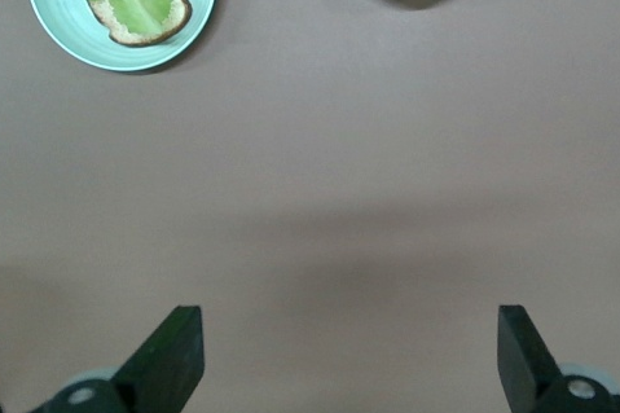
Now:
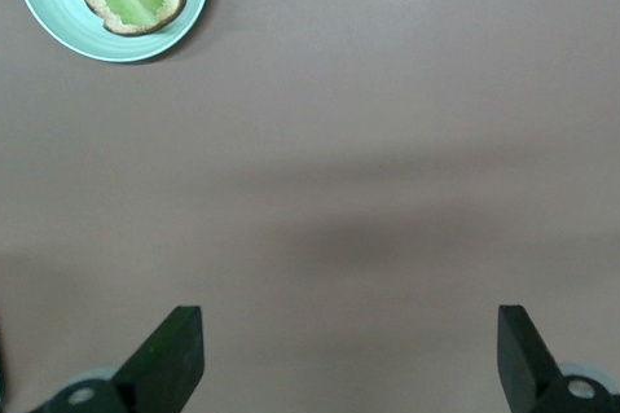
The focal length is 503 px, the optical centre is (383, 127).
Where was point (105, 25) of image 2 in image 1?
[111, 35]
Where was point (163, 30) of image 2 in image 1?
[168, 41]
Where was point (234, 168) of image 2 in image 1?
[232, 180]
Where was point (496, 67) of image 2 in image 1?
[493, 84]
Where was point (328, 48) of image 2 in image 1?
[328, 62]
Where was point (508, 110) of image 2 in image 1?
[504, 127]
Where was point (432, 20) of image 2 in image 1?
[431, 37]
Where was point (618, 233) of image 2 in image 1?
[615, 252]
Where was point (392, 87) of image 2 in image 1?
[391, 102]
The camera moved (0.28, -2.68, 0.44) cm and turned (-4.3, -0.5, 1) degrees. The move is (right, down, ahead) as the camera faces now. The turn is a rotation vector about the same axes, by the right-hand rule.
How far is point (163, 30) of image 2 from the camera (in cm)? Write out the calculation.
Match in image 1: (168, 41)
Lens distortion: small
With the camera's turn undone = (168, 41) rotated by (4.3, 0.5, -1) degrees = (168, 6)
Disparity in y = 6 − 30 = -24 px
Pixels from centre = 6 − 127 = -121 px
Depth = (focal length × move down − pixels from centre × move ahead) / disparity = (503 × (-2.68) − (-121) × 0.44) / (-24) = (-1348.04 − (-53.24)) / (-24) = -1294.8 / (-24) = 53.9 cm
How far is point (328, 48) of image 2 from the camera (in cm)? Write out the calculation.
Match in image 1: (328, 62)
Lens distortion: small
With the camera's turn undone = (328, 62) rotated by (4.3, 0.5, -1) degrees = (330, 24)
Disparity in y = 24 − 48 = -24 px
Pixels from centre = 24 − 127 = -103 px
Depth = (focal length × move down − pixels from centre × move ahead) / disparity = (503 × (-2.68) − (-103) × 0.44) / (-24) = (-1348.04 − (-45.32)) / (-24) = -1302.72 / (-24) = 54.3 cm
